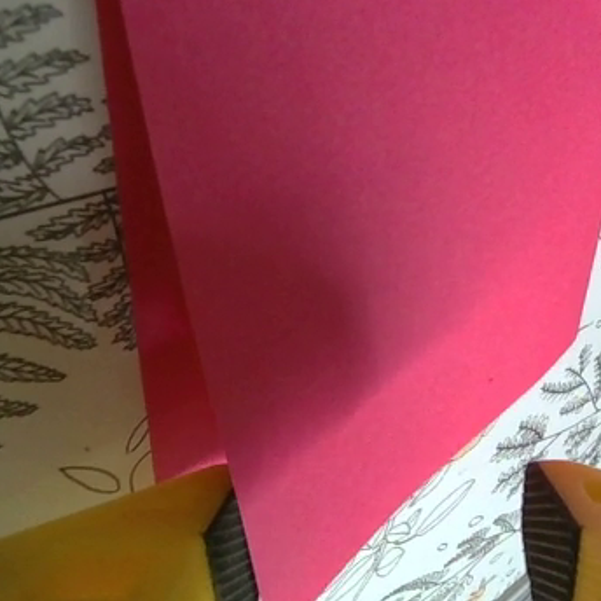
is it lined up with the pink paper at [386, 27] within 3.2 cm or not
No.

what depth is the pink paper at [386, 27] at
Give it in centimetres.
8.6 cm.

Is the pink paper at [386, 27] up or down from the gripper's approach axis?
Up.

